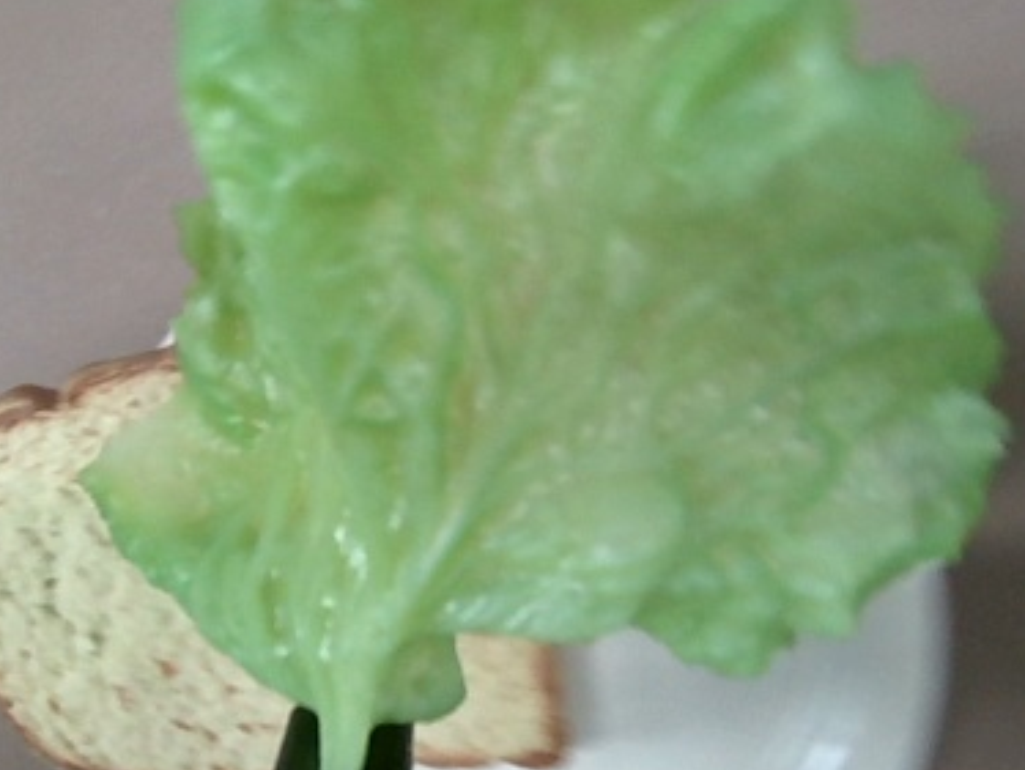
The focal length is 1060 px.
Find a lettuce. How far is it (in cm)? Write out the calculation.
Pixel: (587, 330)
Edge pixels: (194, 275), (1002, 441)
Apparent span = sqrt((1002 - 194)^2 + (441 - 275)^2) = 825 px
Physical span: about 10.2 cm
Distance = focal length * physical span / apparent span = 1060 * 10.2 / 825 = 13.1 cm
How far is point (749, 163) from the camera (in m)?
0.127
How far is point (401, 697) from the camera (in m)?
0.131
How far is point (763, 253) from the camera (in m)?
0.126
